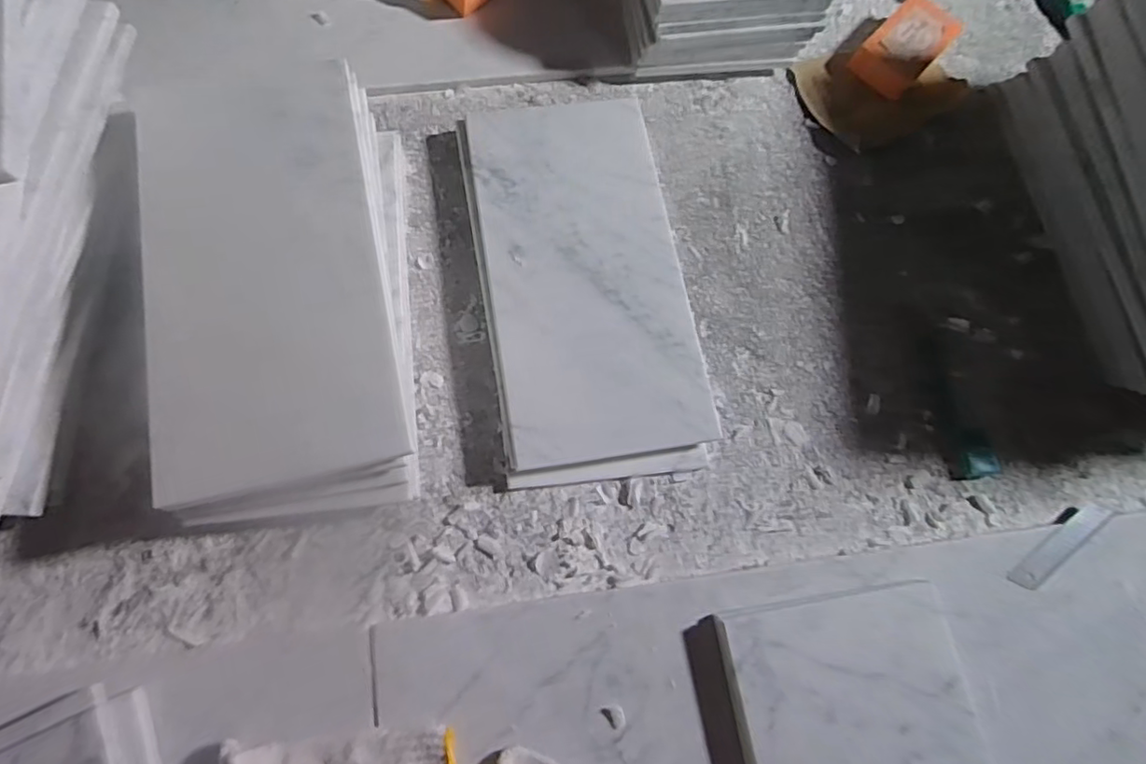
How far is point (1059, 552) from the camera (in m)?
0.445
